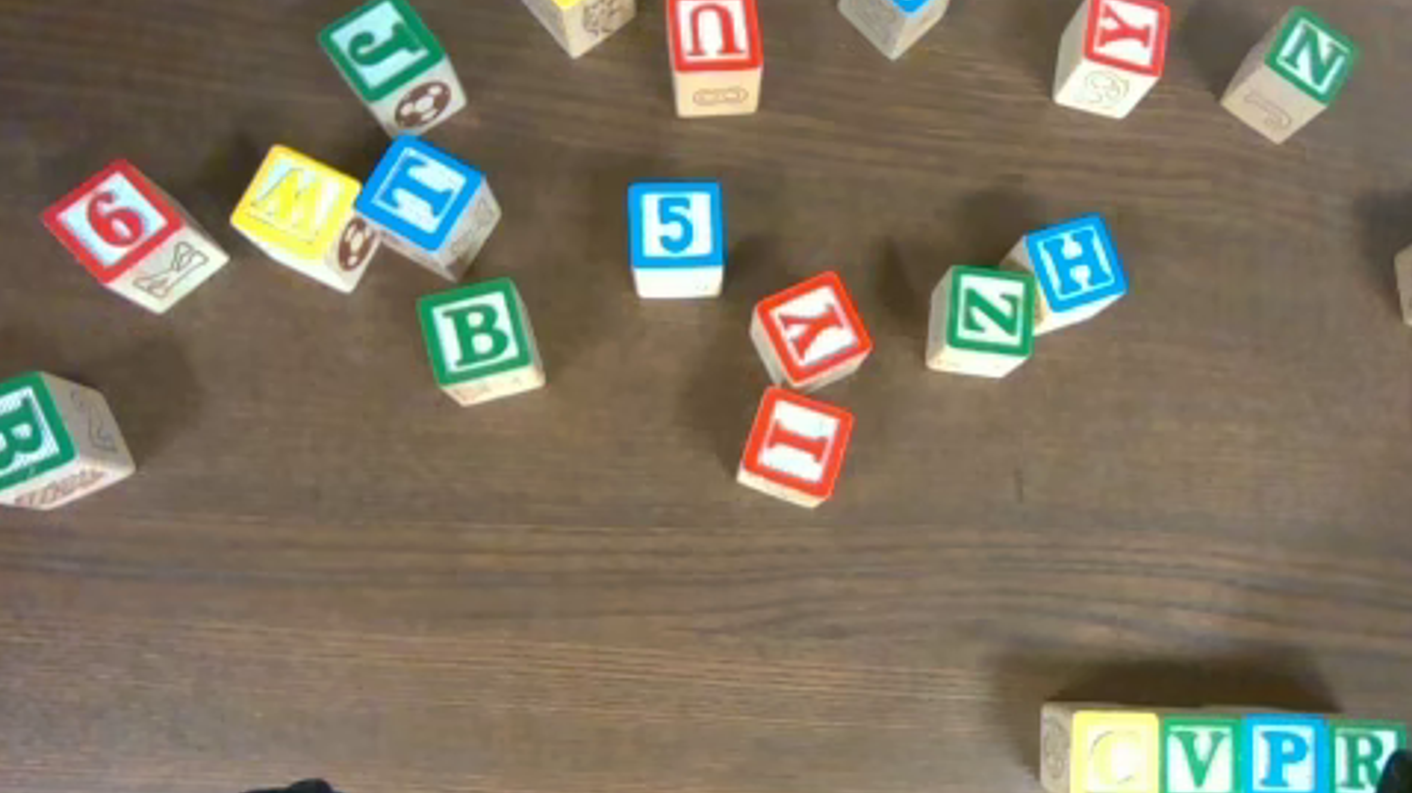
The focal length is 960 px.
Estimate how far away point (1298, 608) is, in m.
0.362
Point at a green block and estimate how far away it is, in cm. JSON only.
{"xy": [1204, 741], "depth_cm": 31.9}
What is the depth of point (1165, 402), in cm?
36.4
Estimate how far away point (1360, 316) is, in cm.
38.0
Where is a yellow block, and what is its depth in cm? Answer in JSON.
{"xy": [299, 196], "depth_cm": 30.0}
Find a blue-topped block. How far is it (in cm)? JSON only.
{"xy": [1289, 738], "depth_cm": 32.3}
